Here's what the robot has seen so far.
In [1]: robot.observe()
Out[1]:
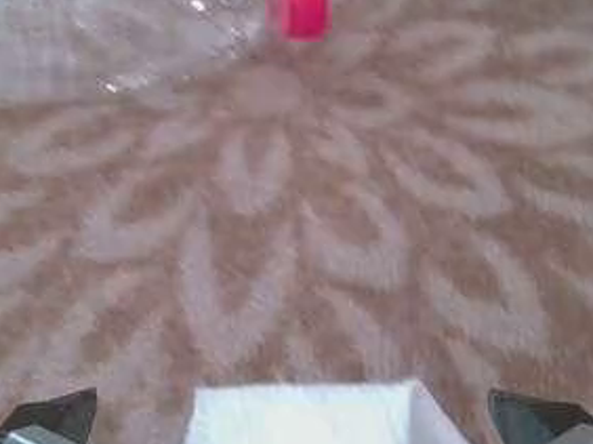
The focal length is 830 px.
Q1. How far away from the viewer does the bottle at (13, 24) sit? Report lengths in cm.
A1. 35.1cm

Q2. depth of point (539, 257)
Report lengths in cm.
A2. 30.4cm

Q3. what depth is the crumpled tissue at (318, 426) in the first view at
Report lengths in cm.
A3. 25.3cm

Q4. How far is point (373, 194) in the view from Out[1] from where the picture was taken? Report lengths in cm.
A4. 32.0cm

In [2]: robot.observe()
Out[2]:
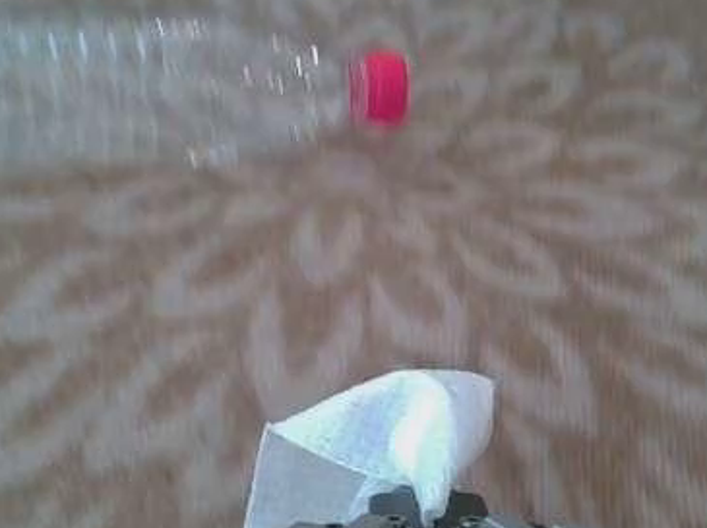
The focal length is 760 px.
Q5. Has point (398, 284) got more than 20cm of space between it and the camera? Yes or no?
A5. yes

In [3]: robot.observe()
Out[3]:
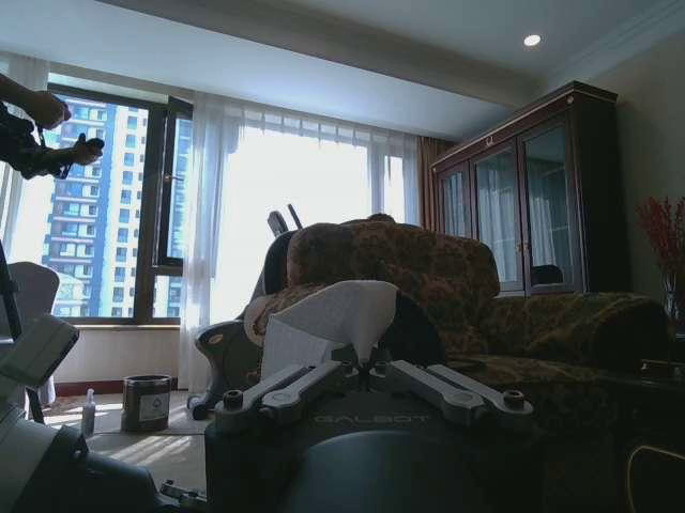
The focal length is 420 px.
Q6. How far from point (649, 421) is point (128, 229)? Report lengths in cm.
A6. 320.9cm

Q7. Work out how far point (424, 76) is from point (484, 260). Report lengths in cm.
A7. 176.3cm

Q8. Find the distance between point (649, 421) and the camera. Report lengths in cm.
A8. 59.4cm

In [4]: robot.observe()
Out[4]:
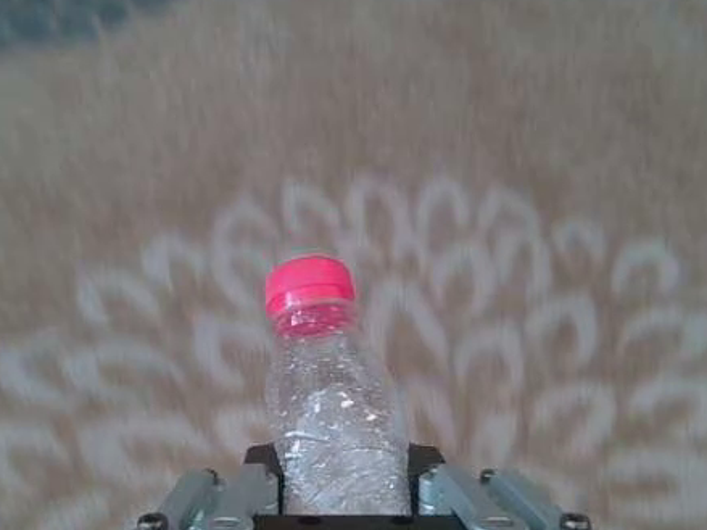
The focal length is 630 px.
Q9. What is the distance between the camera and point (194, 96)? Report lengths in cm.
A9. 46.0cm

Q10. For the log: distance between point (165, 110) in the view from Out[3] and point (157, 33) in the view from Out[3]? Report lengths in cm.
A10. 83.5cm

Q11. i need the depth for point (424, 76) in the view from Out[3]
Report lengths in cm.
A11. 299.8cm

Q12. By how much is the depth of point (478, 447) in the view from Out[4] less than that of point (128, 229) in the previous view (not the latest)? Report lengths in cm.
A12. 277.9cm

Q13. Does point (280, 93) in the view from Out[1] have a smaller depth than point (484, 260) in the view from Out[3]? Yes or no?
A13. yes

